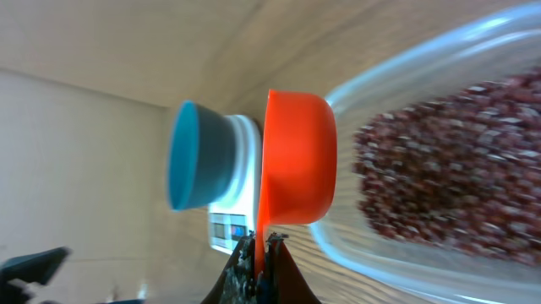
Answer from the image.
- Are the gripper and the blue bowl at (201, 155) aligned to within 5 cm? (yes/no)
= no
- From the wrist camera view, how far is the white scale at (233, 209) from the fingertips (centimeters)? A rough figure will do. Digits only.
= 33
- How much should the hand move in the plane at right angles to the fingers to point right at the orange scoop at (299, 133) (centimeters)? A rough figure will do.
= 1 to the right, then 3 up
- Need depth of the blue bowl from the camera. Give it in centimeters. A rough figure will do. Digits only.
= 35
- What distance separates the orange scoop from the camera (centimeters)? A rough figure will do. Digits only.
= 10
